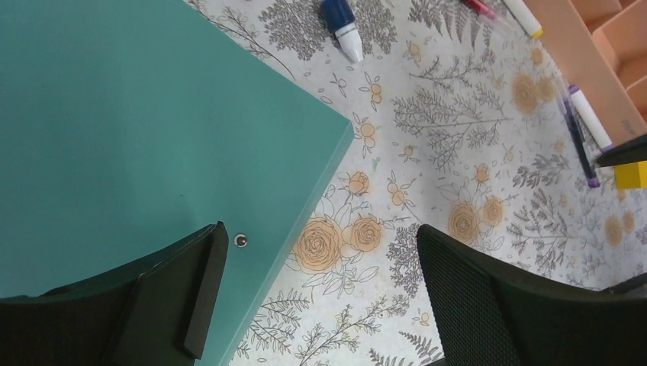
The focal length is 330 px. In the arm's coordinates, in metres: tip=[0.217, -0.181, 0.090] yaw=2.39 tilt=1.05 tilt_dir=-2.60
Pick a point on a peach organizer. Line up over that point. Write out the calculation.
Peach organizer: at (593, 38)
Spot straight below the gripper: (276, 226)
Gap right in the image ≈ 0.335 m
Gap up in the image ≈ 0.198 m
Image right, in the arm's axes = (cos(yaw), sin(yaw)) = (cos(2.39), sin(2.39)) = (-0.731, 0.683)
Image up, in the arm's axes = (-sin(yaw), cos(yaw)) = (-0.683, -0.731)
Move = gap right · image right + gap up · image up = 0.335 · (-0.731, 0.683) + 0.198 · (-0.683, -0.731) = (-0.380, 0.084) m
New position = tip + move = (0.217, -0.181) + (-0.380, 0.084) = (-0.163, -0.097) m
Length of the move = √((-0.380)² + 0.084²) = 0.389 m
Already lined up (within 0.02 m)? 0.389 ≥ 0.02, so no
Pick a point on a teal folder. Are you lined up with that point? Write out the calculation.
Teal folder: at (165, 140)
Spot straight below the gripper: (276, 226)
Gap right in the image ≈ -0.066 m
Gap up in the image ≈ 0.050 m
Image right, in the arm's axes = (cos(yaw), sin(yaw)) = (cos(2.39), sin(2.39)) = (-0.731, 0.683)
Image up, in the arm's axes = (-sin(yaw), cos(yaw)) = (-0.683, -0.731)
Move = gap right · image right + gap up · image up = -0.066 · (-0.731, 0.683) + 0.050 · (-0.683, -0.731) = (0.014, -0.082) m
New position = tip + move = (0.217, -0.181) + (0.014, -0.082) = (0.231, -0.263) m
Length of the move = √(0.014² + (-0.082)²) = 0.083 m
Lined up (within 0.02 m)? 0.083 ≥ 0.02, so no
